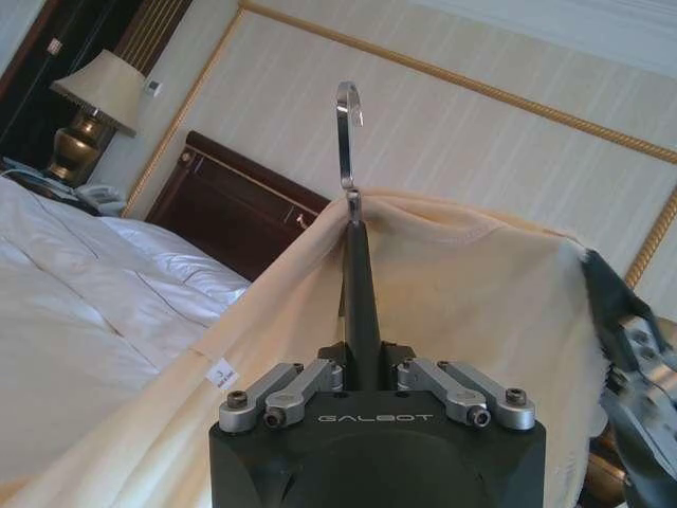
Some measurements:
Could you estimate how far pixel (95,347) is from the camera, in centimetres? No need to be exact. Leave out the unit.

75

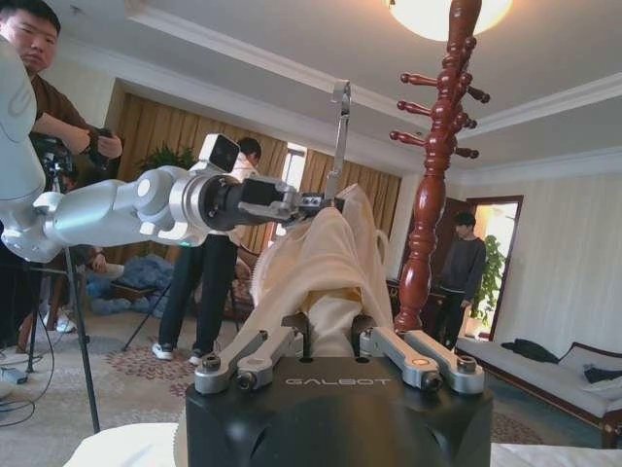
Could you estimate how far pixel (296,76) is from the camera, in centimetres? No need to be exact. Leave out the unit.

363

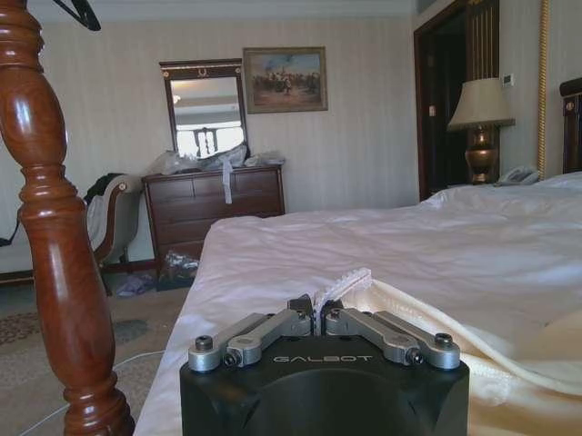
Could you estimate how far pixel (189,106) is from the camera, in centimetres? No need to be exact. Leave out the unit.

336

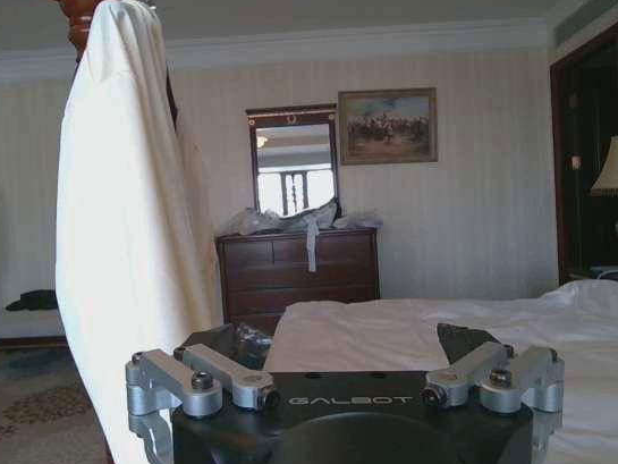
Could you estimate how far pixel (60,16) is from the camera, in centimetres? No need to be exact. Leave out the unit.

316

